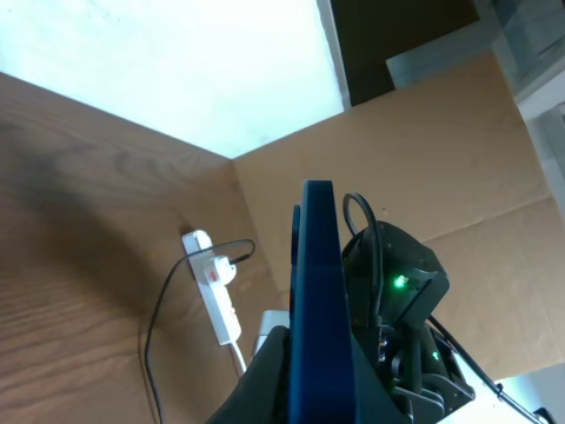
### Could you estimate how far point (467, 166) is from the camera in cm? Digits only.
94.1

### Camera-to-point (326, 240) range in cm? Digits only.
8.9

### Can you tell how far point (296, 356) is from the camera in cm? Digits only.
6.3

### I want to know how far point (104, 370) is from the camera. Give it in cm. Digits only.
43.0

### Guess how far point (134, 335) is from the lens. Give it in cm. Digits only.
49.5

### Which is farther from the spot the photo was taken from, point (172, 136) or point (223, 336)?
point (172, 136)

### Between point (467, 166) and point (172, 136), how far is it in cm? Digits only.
71.3

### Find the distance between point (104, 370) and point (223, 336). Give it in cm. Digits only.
27.1

